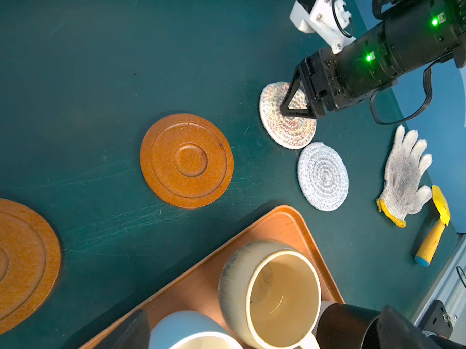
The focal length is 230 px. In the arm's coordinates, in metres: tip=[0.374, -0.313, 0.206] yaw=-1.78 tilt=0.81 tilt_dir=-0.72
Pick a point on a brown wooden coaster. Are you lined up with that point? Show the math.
Brown wooden coaster: pixel (0, 251)
Going straight down, the gripper lands at: (183, 266)
Gap right in the image: about -0.150 m
Gap up in the image: about 0.021 m
Image right, in the arm's axes = (cos(yaw), sin(yaw)) = (cos(-1.78), sin(-1.78)) = (-0.208, -0.978)
Image up, in the arm's axes = (-sin(yaw), cos(yaw)) = (0.978, -0.208)
Move = gap right * image right + gap up * image up = -0.150 * (-0.208, -0.978) + 0.021 * (0.978, -0.208) = (0.052, 0.142) m
New position = tip + move = (0.374, -0.313) + (0.052, 0.142) = (0.426, -0.171) m
Length of the move = sqrt(0.052^2 + 0.142^2) = 0.151 m
Lined up (within 0.02 m)? 0.151 >= 0.02, so no
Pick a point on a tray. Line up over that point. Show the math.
Tray: pixel (191, 292)
Going straight down, the gripper lands at: (183, 266)
Gap right in the image: about 0.010 m
Gap up in the image: about -0.025 m
Image right, in the arm's axes = (cos(yaw), sin(yaw)) = (cos(-1.78), sin(-1.78)) = (-0.208, -0.978)
Image up, in the arm's axes = (-sin(yaw), cos(yaw)) = (0.978, -0.208)
Move = gap right * image right + gap up * image up = 0.010 * (-0.208, -0.978) + (-0.025) * (0.978, -0.208) = (-0.027, -0.005) m
New position = tip + move = (0.374, -0.313) + (-0.027, -0.005) = (0.347, -0.318) m
Length of the move = sqrt((-0.027)^2 + (-0.005)^2) = 0.027 m
Lined up to begin with (within 0.02 m)? 0.027 >= 0.02, so no
